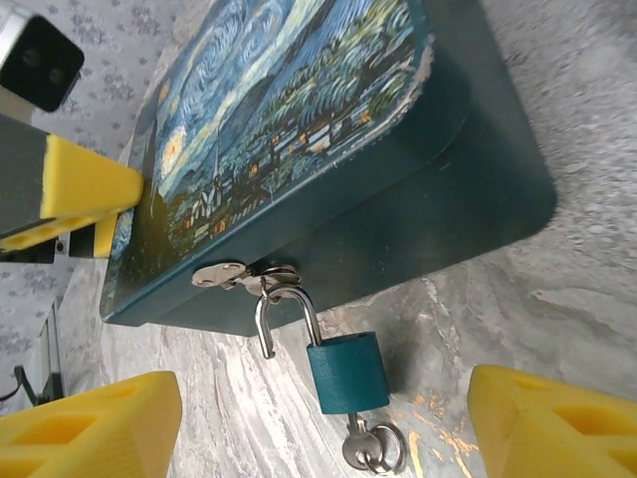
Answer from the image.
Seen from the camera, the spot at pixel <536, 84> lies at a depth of 13.2 cm.
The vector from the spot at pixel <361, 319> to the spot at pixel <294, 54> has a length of 10.1 cm.
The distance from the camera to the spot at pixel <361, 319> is 15.8 cm.
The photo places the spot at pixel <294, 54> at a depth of 10.4 cm.
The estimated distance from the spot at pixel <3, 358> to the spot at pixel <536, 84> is 83.5 cm.
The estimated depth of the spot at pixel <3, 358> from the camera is 64.7 cm.
